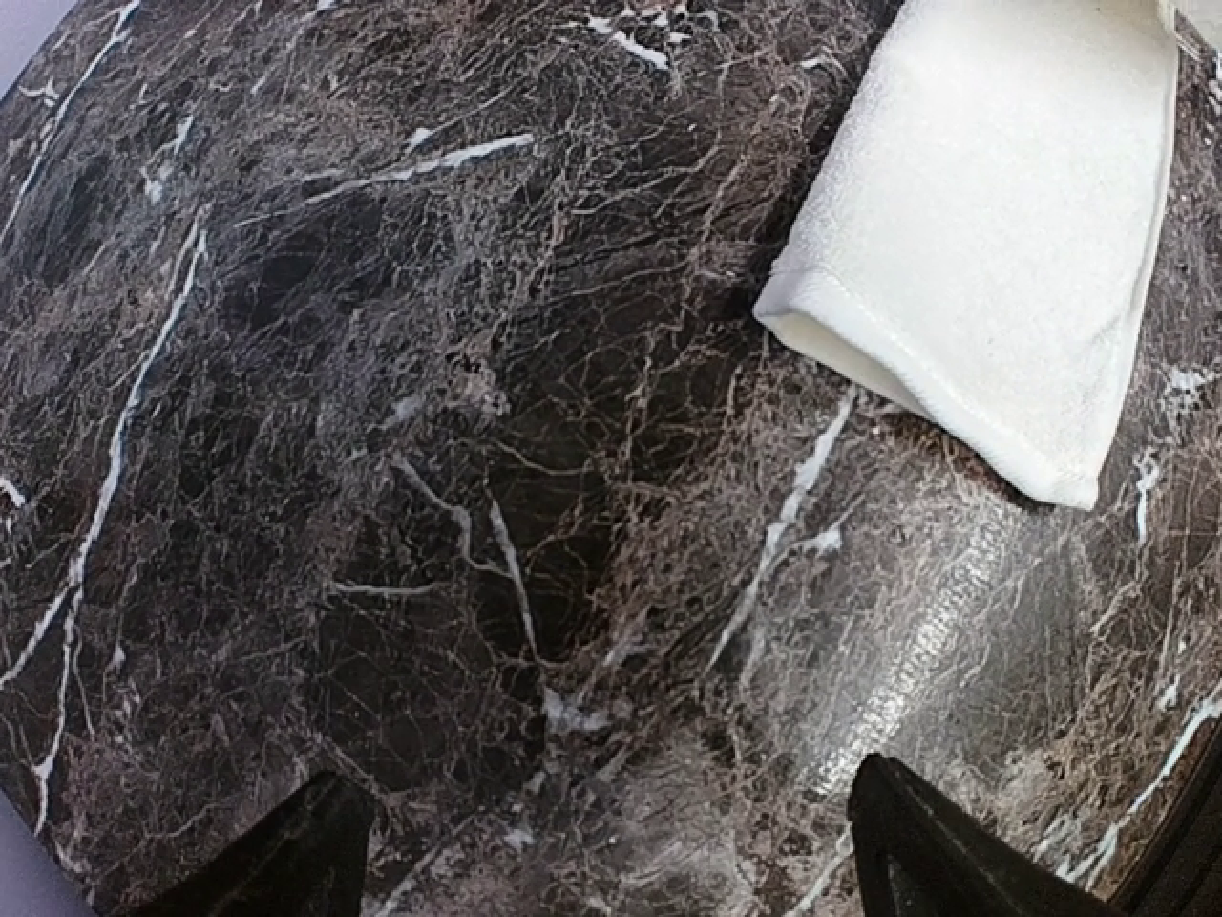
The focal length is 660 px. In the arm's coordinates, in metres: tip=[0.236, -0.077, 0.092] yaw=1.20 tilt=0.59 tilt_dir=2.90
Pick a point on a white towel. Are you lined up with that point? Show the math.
White towel: pixel (965, 266)
Spot straight below the gripper: (636, 703)
Error right in the image ≈ 0.106 m
Error up in the image ≈ 0.123 m
Image right, in the arm's axes = (cos(yaw), sin(yaw)) = (cos(1.20), sin(1.20)) = (0.362, 0.932)
Image up, in the arm's axes = (-sin(yaw), cos(yaw)) = (-0.932, 0.362)
Move = error right · image right + error up · image up = 0.106 · (0.362, 0.932) + 0.123 · (-0.932, 0.362) = (-0.076, 0.143) m
Target = tip + move = (0.236, -0.077) + (-0.076, 0.143) = (0.160, 0.066) m
Distance to move = √((-0.076)² + 0.143²) = 0.162 m
Lined up (within 0.02 m)? 0.162 ≥ 0.02, so no
